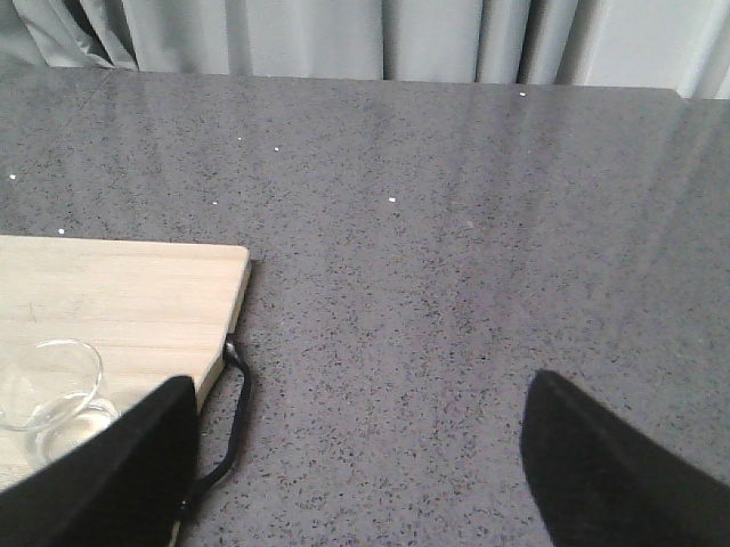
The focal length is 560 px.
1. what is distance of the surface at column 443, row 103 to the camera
63.7cm
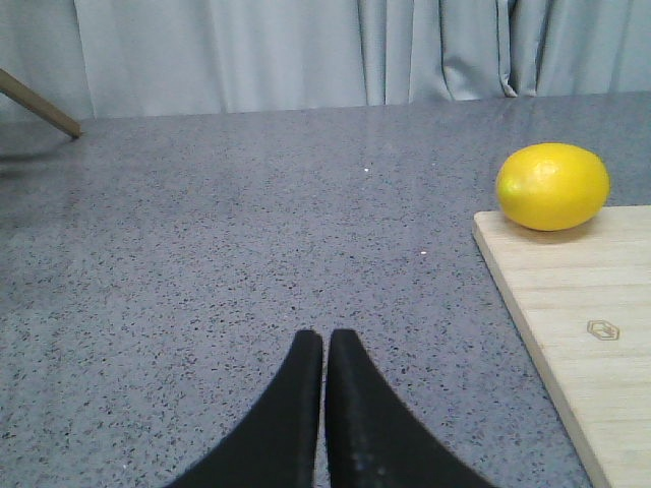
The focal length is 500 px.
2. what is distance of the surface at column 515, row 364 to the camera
29.8cm
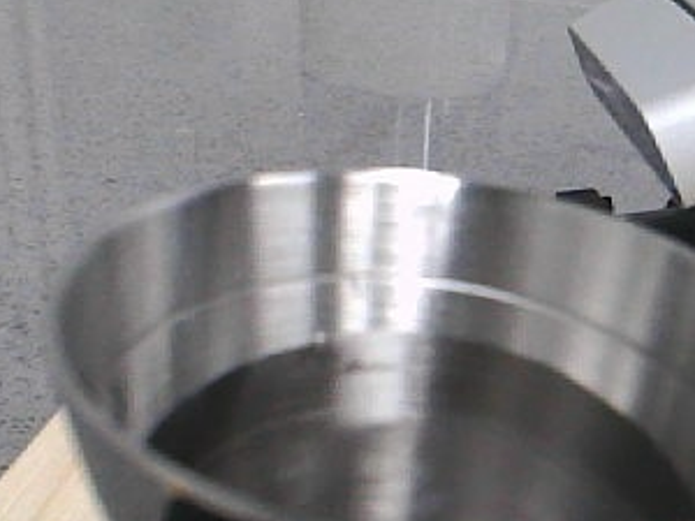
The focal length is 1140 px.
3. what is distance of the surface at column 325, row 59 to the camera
64.1cm
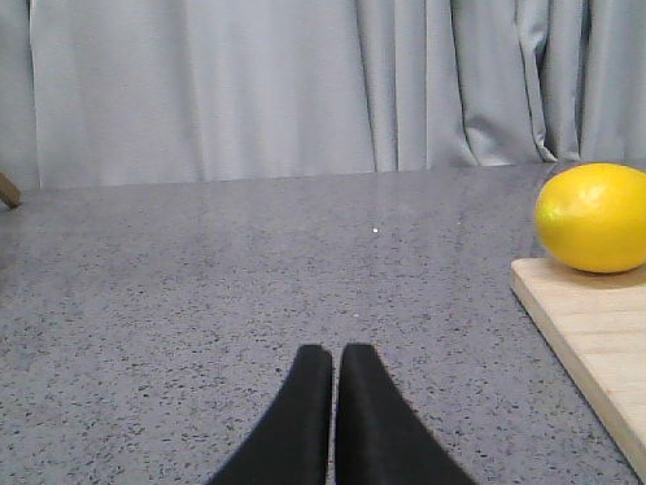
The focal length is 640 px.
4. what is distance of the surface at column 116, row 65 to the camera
68.7cm
